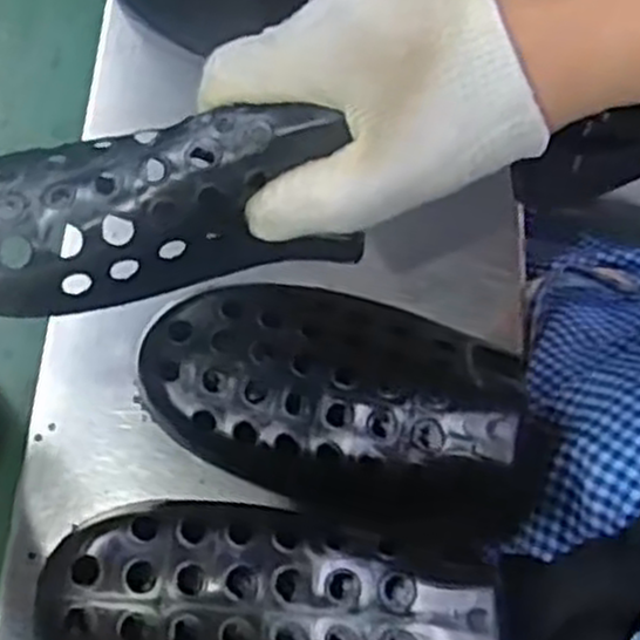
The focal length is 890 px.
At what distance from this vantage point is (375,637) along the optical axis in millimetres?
286

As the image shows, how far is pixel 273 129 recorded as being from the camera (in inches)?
10.66

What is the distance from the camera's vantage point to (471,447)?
32.1 cm

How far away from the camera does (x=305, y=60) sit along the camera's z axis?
26.0 cm

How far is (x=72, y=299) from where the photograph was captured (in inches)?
10.93

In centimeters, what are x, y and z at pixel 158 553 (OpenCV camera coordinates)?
(-5.3, 7.5, 29.3)

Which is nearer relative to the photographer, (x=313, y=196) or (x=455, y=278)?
(x=313, y=196)

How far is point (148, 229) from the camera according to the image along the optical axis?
0.271 metres

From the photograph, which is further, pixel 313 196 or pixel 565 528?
pixel 565 528

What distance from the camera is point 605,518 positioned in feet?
1.153

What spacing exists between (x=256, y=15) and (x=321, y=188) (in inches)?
8.31

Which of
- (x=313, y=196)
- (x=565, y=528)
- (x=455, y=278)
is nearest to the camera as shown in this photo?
(x=313, y=196)

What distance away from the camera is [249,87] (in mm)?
267

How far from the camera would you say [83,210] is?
0.266 m

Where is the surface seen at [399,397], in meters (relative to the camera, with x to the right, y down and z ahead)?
(0.027, 0.027, 0.336)

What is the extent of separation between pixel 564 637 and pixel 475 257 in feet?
0.675

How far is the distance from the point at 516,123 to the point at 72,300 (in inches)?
5.80

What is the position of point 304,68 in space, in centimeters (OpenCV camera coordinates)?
(-0.5, -7.5, 26.1)

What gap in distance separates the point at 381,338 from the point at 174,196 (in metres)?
0.119

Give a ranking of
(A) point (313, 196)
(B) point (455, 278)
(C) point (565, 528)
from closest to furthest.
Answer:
1. (A) point (313, 196)
2. (C) point (565, 528)
3. (B) point (455, 278)

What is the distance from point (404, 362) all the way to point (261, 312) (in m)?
0.058

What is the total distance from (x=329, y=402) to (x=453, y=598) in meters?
0.082
